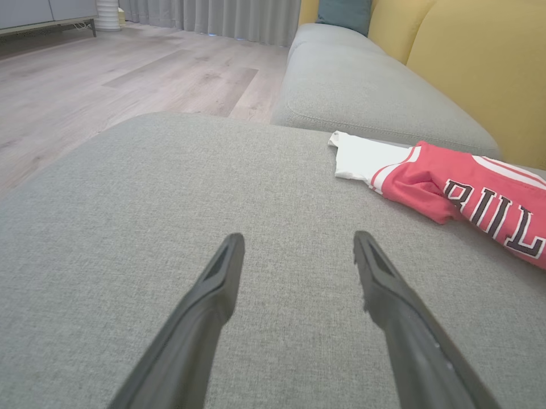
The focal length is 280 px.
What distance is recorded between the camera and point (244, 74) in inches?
83.09

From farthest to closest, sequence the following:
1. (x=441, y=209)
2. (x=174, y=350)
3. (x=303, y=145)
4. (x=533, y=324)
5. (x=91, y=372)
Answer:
(x=303, y=145) > (x=441, y=209) > (x=533, y=324) > (x=91, y=372) > (x=174, y=350)

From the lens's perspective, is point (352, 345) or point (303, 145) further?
point (303, 145)

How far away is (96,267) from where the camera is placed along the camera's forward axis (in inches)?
8.04

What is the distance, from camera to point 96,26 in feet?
8.974

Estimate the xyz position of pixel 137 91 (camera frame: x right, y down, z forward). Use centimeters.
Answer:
(-73.2, -61.5, 157.5)

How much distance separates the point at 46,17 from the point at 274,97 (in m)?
1.750

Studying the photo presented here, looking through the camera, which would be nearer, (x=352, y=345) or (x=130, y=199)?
(x=352, y=345)

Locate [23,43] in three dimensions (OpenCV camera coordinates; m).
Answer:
(-1.840, -1.193, 2.133)

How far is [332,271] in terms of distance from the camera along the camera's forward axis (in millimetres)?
211

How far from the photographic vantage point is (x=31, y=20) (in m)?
1.921

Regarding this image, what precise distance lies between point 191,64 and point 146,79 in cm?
52.0

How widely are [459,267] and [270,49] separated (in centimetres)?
338.3

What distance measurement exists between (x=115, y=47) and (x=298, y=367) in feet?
9.352

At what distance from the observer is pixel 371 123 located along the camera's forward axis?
0.609 m

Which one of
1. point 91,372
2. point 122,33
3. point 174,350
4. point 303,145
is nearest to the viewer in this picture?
point 174,350

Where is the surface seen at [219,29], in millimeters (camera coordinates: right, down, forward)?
(-625, -2060, 3357)

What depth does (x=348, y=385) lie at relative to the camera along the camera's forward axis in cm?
15.4

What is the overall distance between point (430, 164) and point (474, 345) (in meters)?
0.176

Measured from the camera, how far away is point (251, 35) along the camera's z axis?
3.359m

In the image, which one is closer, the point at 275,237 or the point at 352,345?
the point at 352,345

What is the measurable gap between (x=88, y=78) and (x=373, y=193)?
1.923 m

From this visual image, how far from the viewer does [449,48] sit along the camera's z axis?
101.8cm
